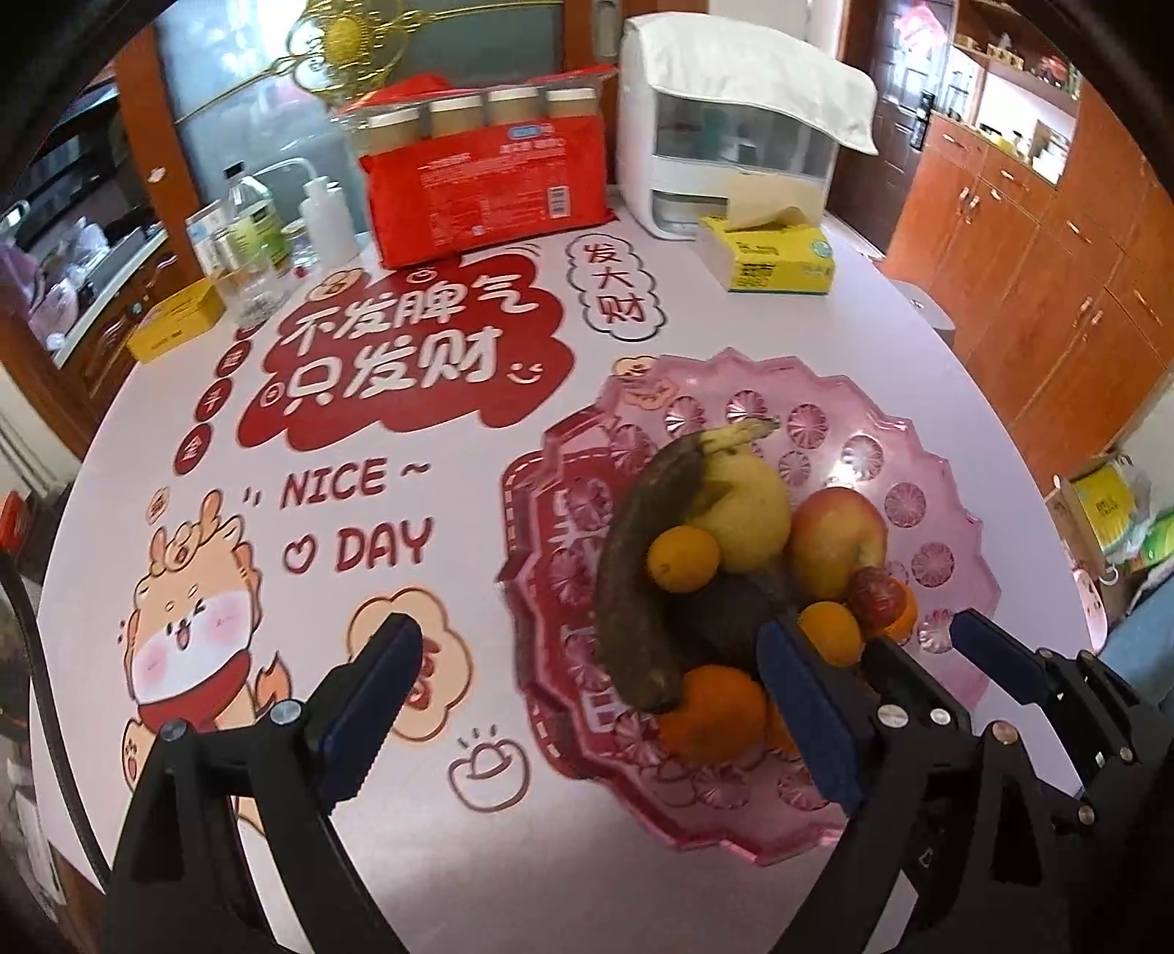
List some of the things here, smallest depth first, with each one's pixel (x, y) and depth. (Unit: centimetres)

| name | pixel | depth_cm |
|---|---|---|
| orange fruit | [722, 712] | 15.8 |
| orange fruit | [833, 630] | 17.0 |
| orange fruit | [778, 737] | 17.2 |
| brown banana | [635, 642] | 17.6 |
| orange fruit | [683, 558] | 18.8 |
| red yellow apple | [836, 532] | 20.5 |
| yellow pear | [742, 500] | 20.9 |
| pink plastic fruit bowl | [560, 499] | 22.2 |
| yellow box | [797, 258] | 38.6 |
| red plastic package | [442, 196] | 39.5 |
| clear glass cup | [252, 290] | 40.1 |

